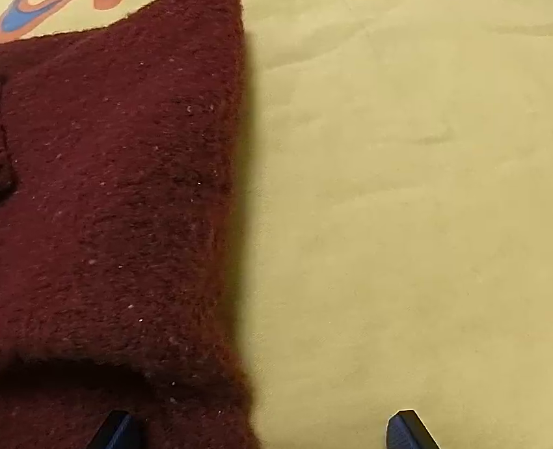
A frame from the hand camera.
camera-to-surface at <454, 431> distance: 10.7 centimetres
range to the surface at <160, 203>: 11.8 centimetres
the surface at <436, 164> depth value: 14.8 centimetres
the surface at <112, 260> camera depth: 10.9 centimetres
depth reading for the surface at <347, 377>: 11.7 centimetres
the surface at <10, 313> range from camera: 10.6 centimetres
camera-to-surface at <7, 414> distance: 10.7 centimetres
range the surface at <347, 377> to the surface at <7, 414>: 11.9 centimetres
